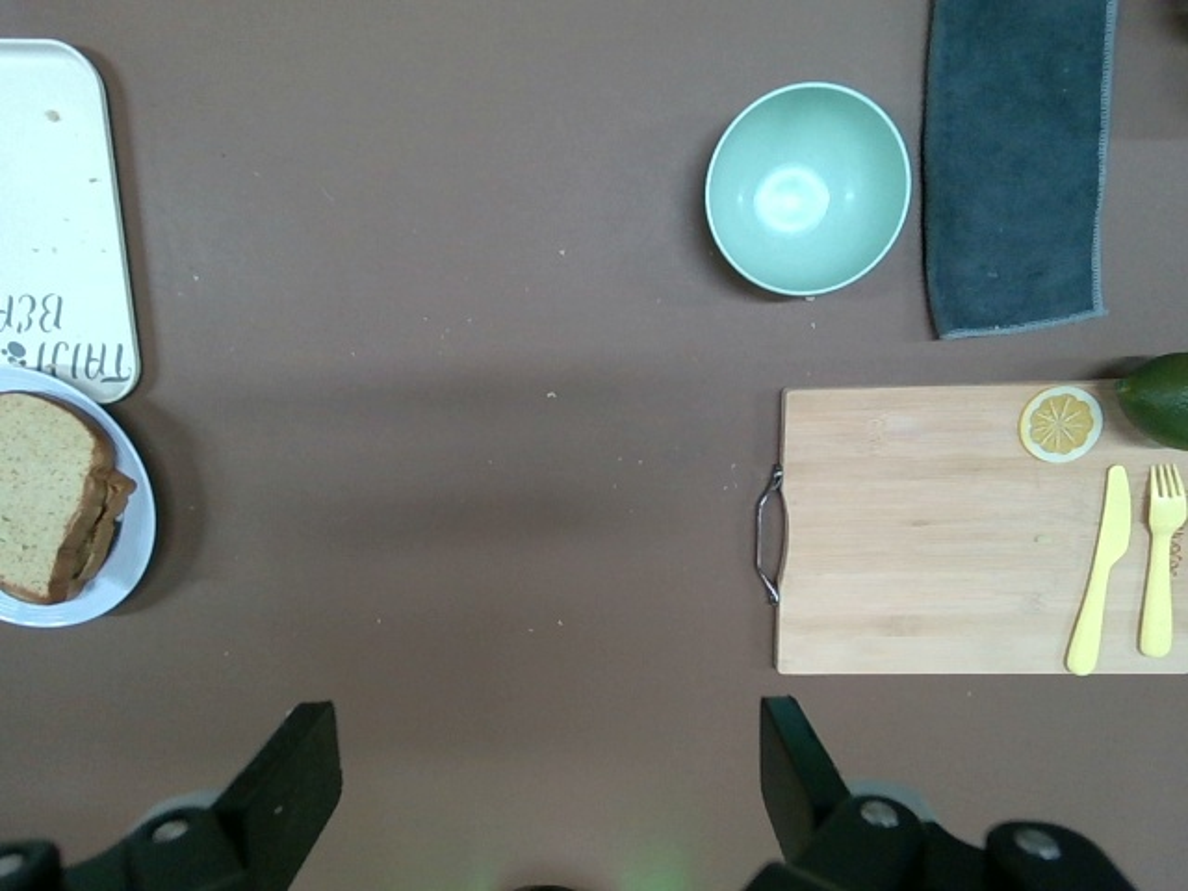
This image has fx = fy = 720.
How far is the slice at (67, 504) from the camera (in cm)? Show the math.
Actual span ~ 14.9 cm
Edge pixels: (67, 405), (67, 598)
Apparent span = 598 - 405 = 193 px
Distance from the camera = focal length * actual span / apparent span = 720 * 14.9 / 193 = 55.6 cm
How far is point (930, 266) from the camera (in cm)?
52.4
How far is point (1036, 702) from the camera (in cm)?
59.6
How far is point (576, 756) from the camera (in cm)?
63.4
